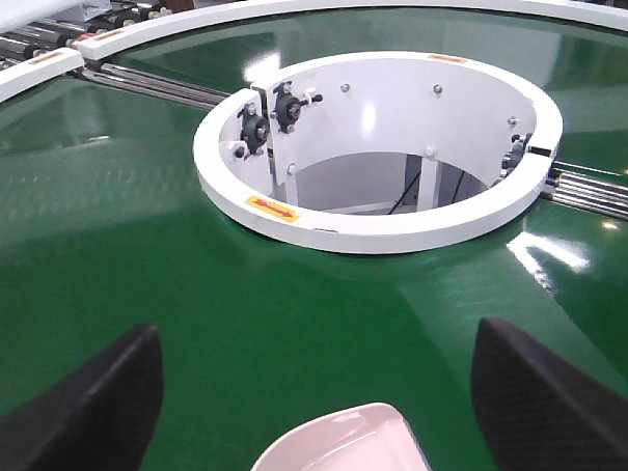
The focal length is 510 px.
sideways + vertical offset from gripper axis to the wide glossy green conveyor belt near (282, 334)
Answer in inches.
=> 1.3 in left, 9.4 in down
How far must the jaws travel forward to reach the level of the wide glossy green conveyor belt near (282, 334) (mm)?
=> 369 mm
